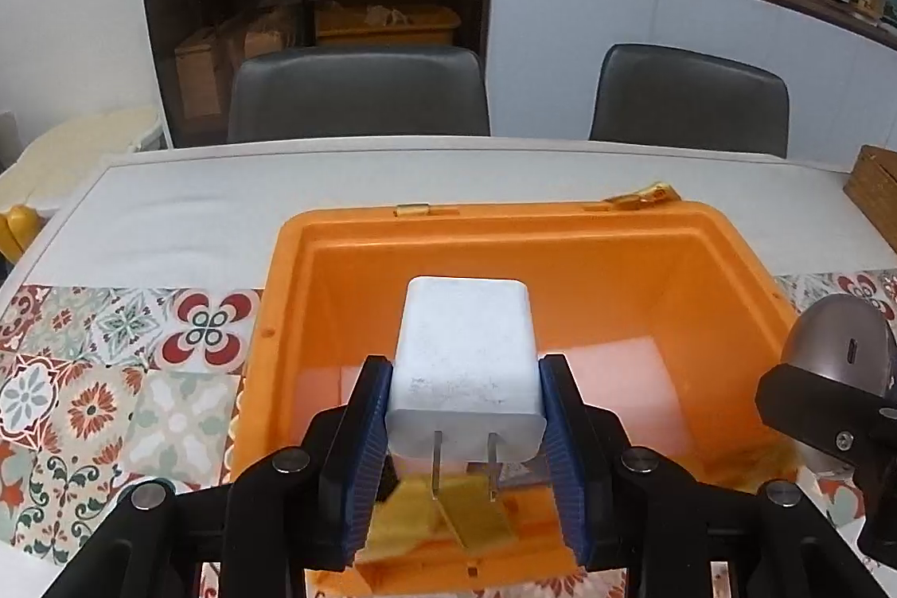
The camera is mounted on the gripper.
Measured across, the white plug charger at (466, 342) comes to 3.5 centimeters.
The camera is separated from the white plug charger at (466, 342) by 12.1 centimeters.
From where the picture was taken, the silver case at (840, 350) is about 11.1 centimeters away.
From the lens, the orange box at (510, 215) is about 29.8 centimeters away.
